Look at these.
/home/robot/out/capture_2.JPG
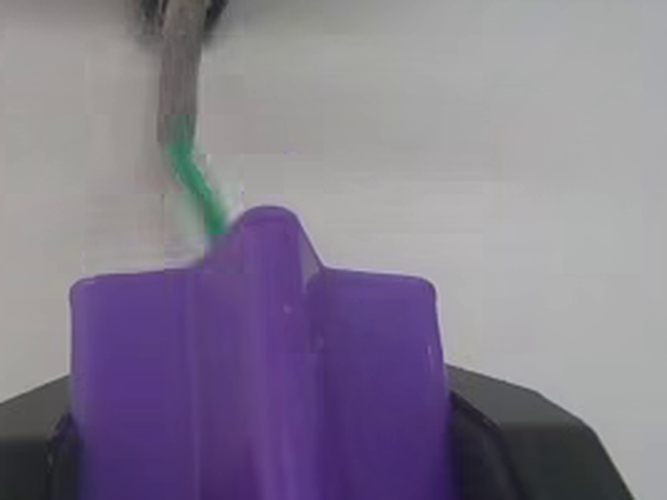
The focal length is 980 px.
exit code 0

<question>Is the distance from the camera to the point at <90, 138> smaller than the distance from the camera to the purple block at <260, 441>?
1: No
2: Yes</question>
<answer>1: No</answer>
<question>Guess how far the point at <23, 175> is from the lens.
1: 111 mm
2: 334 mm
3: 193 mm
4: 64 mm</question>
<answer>1: 111 mm</answer>
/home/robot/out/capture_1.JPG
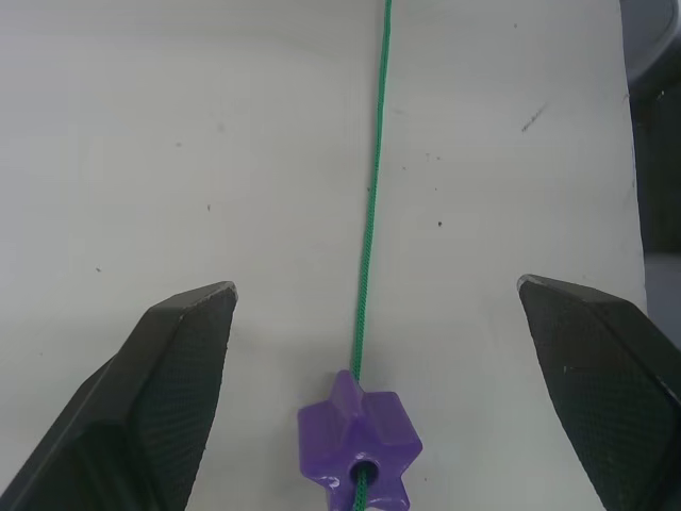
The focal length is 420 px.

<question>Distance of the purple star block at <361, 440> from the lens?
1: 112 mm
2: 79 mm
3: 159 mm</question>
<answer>1: 112 mm</answer>
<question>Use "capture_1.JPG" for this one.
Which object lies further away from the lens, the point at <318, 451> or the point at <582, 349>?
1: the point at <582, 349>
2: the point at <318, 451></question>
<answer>2: the point at <318, 451></answer>
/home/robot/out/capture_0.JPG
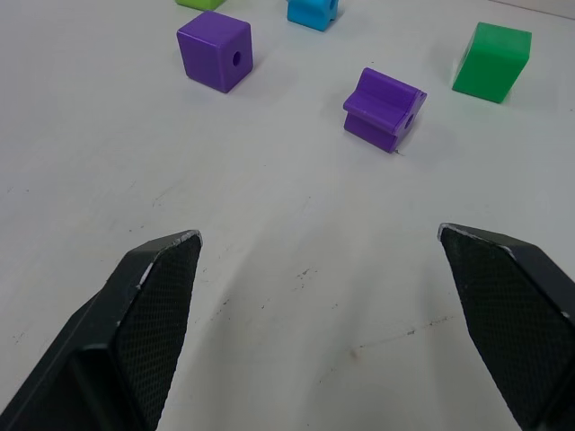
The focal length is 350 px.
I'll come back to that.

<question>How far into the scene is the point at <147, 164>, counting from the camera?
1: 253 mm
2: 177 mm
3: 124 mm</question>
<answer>2: 177 mm</answer>
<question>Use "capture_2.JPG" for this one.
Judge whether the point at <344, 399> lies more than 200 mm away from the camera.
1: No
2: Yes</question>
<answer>1: No</answer>
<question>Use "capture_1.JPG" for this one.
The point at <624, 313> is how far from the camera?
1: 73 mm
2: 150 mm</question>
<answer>1: 73 mm</answer>
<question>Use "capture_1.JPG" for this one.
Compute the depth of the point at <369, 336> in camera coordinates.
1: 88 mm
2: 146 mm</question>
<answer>2: 146 mm</answer>
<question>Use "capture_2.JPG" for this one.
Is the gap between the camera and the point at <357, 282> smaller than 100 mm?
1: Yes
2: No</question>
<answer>1: Yes</answer>
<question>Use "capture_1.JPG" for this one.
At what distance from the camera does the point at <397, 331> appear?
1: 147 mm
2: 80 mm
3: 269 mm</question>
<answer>1: 147 mm</answer>
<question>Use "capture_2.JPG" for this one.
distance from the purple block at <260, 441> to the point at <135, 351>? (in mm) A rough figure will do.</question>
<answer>15 mm</answer>
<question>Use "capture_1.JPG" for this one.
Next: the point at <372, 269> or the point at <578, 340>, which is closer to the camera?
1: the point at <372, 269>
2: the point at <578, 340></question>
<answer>2: the point at <578, 340></answer>
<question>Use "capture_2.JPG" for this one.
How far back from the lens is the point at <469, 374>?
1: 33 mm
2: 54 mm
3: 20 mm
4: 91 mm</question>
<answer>4: 91 mm</answer>
